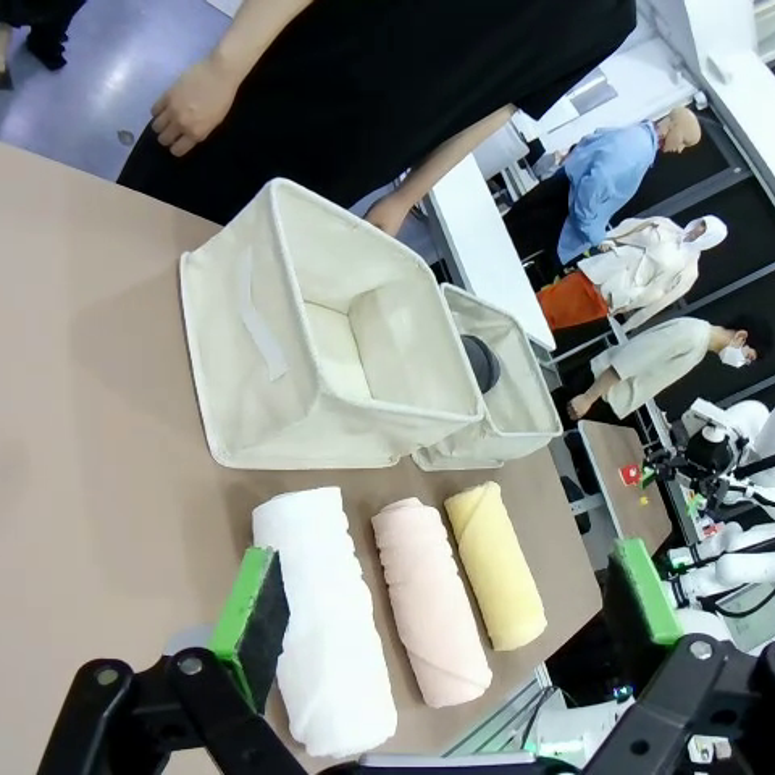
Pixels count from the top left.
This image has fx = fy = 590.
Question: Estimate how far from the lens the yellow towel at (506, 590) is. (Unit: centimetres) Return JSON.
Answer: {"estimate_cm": 68.8}

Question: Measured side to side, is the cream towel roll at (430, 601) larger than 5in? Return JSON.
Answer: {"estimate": false}

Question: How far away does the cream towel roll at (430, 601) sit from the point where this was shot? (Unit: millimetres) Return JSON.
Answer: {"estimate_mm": 547}

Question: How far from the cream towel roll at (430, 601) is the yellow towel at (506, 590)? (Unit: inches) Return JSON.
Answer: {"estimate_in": 6.8}

